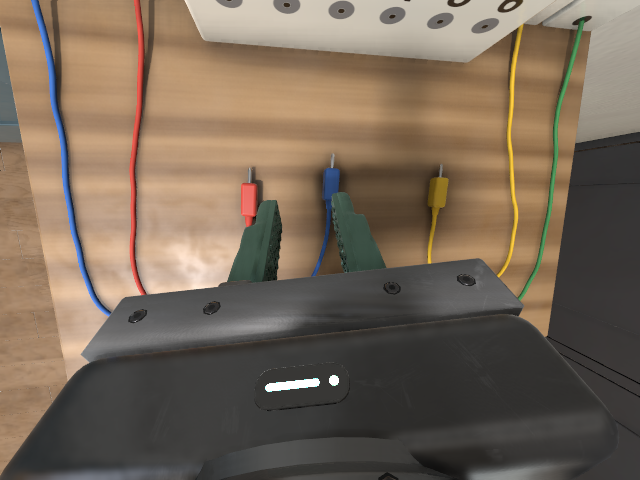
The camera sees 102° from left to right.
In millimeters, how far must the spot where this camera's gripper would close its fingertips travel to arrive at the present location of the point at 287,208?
92

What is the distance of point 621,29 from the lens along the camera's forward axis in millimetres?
318

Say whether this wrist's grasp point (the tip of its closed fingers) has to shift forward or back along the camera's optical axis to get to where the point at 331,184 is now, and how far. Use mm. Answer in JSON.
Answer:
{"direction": "forward", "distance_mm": 78}

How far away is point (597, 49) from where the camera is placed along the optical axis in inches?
14.24

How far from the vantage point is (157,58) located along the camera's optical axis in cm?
21.4

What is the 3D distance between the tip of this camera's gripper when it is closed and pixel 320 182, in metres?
0.097

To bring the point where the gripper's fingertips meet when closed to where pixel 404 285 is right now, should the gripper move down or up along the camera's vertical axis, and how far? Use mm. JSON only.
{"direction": "down", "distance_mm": 31}

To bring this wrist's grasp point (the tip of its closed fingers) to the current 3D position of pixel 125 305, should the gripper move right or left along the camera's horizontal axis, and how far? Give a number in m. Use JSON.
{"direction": "left", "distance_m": 0.048}

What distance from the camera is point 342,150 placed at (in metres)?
0.251

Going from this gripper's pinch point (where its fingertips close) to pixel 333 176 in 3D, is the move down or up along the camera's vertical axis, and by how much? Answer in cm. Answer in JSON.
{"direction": "up", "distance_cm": 4.0}

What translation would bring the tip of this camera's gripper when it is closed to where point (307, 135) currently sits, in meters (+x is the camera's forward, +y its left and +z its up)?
(0.080, 0.003, 0.080)

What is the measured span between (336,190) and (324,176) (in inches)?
0.68

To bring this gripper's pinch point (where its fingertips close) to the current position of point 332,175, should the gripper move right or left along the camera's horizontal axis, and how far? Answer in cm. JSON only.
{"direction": "right", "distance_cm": 2.0}

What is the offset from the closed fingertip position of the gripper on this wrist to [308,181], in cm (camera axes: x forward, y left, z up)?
(8.7, 0.2, 3.8)

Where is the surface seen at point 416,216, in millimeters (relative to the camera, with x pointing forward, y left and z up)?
(275, -103, 25)

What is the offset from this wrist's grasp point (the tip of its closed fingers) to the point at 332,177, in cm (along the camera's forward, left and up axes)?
(7.7, -2.0, 3.9)

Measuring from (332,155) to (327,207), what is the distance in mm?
48

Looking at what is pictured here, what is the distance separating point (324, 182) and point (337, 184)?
12mm

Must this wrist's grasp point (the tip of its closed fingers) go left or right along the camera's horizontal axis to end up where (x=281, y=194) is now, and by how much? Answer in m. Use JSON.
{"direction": "left", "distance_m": 0.028}

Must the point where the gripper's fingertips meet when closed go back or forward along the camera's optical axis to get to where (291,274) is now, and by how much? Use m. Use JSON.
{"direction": "forward", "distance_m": 0.099}
